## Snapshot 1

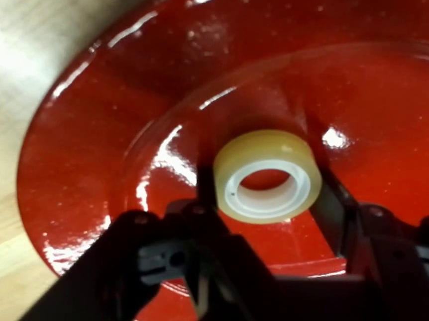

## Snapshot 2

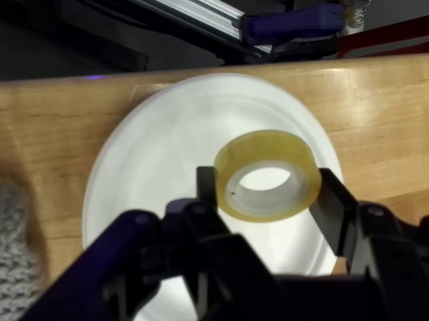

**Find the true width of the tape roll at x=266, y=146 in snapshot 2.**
4.4 cm

